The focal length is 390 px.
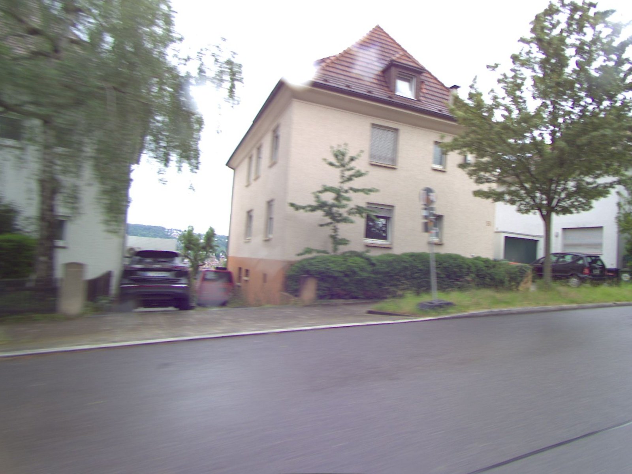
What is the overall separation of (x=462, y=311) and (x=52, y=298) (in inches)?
370

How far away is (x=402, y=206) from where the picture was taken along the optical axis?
1552 centimetres

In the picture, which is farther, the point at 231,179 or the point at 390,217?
the point at 231,179

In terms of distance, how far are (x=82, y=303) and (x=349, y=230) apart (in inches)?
346

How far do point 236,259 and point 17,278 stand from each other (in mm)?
12237

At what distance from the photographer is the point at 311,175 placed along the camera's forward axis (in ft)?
46.4

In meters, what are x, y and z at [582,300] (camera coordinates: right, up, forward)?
(7.03, -1.60, 10.10)

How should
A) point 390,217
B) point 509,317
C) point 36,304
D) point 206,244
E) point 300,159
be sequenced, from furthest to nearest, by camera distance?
point 206,244 → point 390,217 → point 300,159 → point 36,304 → point 509,317

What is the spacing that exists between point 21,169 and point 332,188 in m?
10.2

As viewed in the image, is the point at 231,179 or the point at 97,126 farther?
the point at 231,179

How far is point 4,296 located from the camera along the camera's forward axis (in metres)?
8.46

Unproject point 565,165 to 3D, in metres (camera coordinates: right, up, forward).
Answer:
(6.73, 1.86, 10.35)

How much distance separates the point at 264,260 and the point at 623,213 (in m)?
16.5

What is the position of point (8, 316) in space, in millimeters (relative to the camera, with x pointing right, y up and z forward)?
(-6507, -1620, 8370)

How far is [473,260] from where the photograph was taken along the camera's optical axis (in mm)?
14197

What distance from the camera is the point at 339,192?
41.2 feet

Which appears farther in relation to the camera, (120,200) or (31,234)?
(31,234)

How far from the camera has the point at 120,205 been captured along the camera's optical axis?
8629 mm

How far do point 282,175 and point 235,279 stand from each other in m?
9.40

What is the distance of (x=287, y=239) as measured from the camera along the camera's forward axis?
13.8 m

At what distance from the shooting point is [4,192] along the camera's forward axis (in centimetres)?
1282

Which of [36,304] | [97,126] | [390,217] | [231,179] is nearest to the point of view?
[97,126]

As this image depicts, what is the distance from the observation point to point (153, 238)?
24.9 m
